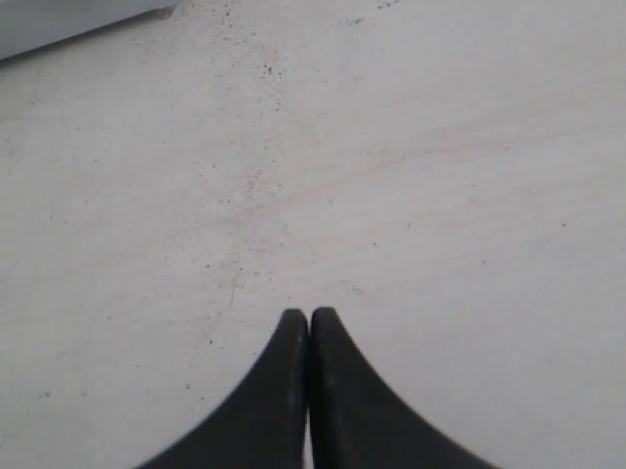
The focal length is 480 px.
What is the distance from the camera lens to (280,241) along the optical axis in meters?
0.195

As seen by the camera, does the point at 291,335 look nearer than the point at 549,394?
Yes

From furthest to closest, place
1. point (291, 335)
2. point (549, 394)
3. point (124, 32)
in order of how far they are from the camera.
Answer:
1. point (124, 32)
2. point (549, 394)
3. point (291, 335)

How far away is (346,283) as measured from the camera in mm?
185

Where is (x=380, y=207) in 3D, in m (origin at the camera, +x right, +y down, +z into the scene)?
(0.027, -0.003, 0.191)

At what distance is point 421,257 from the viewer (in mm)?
182

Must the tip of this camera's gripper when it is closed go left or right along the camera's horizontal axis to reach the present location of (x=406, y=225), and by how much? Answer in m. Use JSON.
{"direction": "right", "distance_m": 0.037}

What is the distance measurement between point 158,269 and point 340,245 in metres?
0.077

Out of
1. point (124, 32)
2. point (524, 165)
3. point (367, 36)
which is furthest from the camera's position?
point (124, 32)

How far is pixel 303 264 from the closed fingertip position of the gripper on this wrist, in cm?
7.1

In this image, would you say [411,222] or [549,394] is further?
[411,222]

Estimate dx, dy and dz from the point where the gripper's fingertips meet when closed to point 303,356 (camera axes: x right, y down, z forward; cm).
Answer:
(-0.1, -0.5, -2.8)

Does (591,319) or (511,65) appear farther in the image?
(511,65)

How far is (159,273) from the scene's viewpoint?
0.658 feet

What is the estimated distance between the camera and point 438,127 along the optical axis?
0.196m

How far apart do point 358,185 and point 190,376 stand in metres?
0.099

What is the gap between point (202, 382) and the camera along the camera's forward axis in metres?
0.185

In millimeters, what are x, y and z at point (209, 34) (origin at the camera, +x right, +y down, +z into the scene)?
(-48, -85, 230)

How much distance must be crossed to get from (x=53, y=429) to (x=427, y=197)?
17.2 centimetres

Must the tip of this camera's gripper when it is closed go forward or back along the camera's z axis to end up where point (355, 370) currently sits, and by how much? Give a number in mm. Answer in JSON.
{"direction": "back", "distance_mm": 33}

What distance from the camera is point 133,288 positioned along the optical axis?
0.659 ft

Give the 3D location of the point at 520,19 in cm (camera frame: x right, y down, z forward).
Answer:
(8.7, -8.1, 20.2)

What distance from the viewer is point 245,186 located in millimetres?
204

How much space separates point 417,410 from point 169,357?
0.095m

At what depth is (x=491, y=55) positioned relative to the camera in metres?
0.200

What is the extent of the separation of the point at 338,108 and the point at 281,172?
0.037 meters

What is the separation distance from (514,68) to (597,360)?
114 mm
